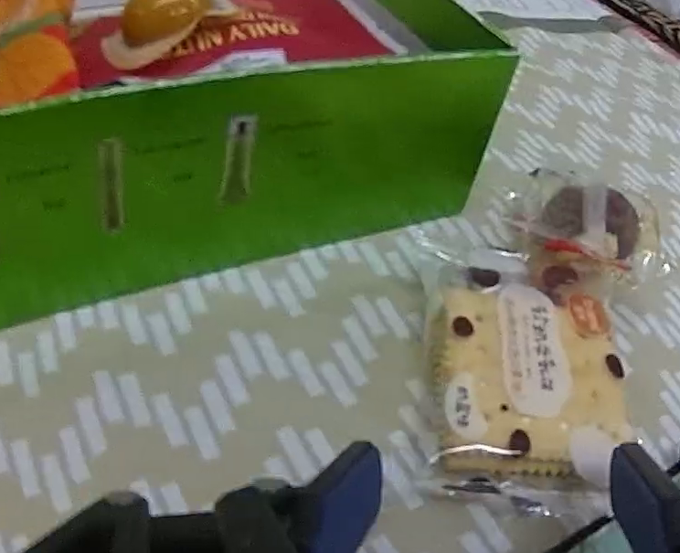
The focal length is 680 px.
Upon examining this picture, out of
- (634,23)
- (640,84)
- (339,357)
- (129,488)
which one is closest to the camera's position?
(129,488)

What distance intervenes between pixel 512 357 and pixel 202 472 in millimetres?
90

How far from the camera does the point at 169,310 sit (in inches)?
7.74

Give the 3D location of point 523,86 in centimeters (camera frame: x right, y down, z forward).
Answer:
(9.3, -10.1, 34.0)

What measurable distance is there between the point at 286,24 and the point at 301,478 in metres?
0.137

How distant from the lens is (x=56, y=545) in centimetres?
8.4

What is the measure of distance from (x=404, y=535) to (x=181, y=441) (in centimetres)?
6.0

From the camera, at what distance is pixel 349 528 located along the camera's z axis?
0.364 feet

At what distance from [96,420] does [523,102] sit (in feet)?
0.838

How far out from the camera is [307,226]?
8.45 inches

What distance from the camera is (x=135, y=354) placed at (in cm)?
18.3

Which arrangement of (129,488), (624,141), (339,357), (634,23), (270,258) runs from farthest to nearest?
(634,23) → (624,141) → (270,258) → (339,357) → (129,488)

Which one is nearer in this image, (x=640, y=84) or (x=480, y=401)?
(x=480, y=401)

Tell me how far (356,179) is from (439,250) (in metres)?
0.043

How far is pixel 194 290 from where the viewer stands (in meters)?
0.204

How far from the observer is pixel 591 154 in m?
0.302

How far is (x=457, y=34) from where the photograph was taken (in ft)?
0.749

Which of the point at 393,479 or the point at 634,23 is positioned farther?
the point at 634,23

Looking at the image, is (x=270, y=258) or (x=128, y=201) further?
(x=270, y=258)

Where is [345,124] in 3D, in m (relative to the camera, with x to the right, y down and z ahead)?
(0.001, -0.043, 0.191)

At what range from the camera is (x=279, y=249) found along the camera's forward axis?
8.53 inches

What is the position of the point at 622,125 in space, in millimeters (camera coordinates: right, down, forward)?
(147, -82, 332)

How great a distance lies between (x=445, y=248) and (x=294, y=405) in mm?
85
